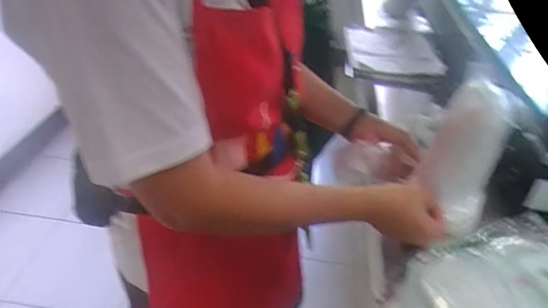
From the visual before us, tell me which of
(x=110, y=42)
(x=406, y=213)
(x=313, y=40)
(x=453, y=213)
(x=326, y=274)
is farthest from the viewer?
(x=326, y=274)

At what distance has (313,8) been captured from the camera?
46.22 inches

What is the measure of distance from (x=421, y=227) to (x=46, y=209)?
67.91 inches

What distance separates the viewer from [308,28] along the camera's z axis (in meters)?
1.200

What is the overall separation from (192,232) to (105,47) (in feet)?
0.698

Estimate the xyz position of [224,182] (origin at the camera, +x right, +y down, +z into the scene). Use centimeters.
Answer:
(-5.1, 3.0, 46.5)

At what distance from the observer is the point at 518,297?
19.21 inches

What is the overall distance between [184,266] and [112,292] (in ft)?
3.810

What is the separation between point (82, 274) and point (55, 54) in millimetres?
1417

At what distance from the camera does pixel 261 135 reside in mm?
505

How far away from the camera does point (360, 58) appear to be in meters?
1.101

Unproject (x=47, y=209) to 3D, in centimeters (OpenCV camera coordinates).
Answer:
(-94.4, 23.3, 185.4)

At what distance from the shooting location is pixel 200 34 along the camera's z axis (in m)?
0.417

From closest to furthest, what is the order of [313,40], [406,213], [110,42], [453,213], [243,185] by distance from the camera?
[110,42], [243,185], [406,213], [453,213], [313,40]

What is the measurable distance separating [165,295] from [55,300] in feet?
3.949

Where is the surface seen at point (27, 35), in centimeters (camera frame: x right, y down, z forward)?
(-22.1, -10.6, 40.0)

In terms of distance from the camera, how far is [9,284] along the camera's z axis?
1.558 metres

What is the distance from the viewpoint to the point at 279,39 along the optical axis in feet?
1.599

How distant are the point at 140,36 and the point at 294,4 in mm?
251

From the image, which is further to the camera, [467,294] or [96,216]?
[96,216]

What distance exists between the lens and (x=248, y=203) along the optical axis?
0.480 meters

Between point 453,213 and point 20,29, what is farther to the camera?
point 453,213

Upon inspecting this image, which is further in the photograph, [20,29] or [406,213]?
[406,213]
